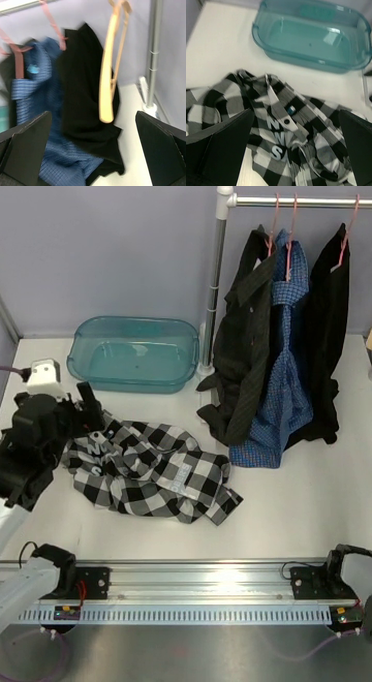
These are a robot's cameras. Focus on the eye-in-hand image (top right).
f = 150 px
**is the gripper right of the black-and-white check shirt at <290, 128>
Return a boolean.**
True

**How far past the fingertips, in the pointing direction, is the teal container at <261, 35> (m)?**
Approximately 0.349 m.

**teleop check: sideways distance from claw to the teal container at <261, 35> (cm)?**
11.2 cm left.

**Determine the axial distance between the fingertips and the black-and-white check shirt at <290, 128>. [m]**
Approximately 0.067 m.

